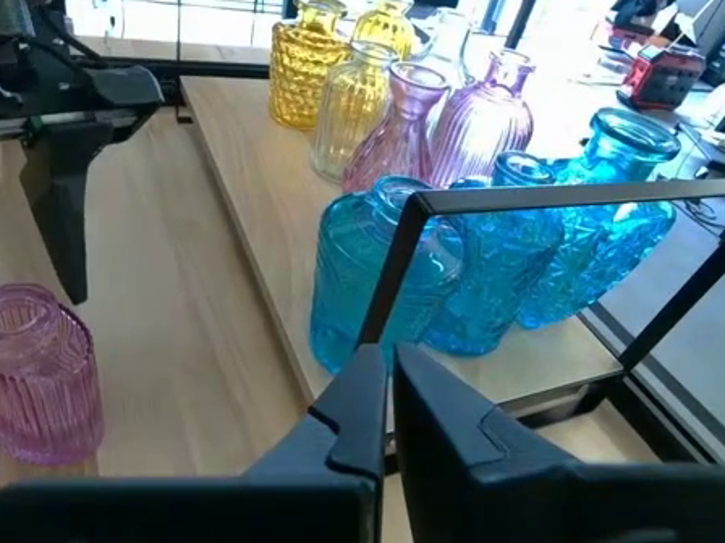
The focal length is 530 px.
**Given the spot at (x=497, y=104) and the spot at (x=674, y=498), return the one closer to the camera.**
the spot at (x=674, y=498)

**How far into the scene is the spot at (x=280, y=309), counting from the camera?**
about 299 millimetres

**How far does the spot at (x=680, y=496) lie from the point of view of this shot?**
about 36 millimetres

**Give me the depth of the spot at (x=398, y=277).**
about 172 millimetres

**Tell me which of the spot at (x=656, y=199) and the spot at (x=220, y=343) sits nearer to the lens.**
the spot at (x=656, y=199)

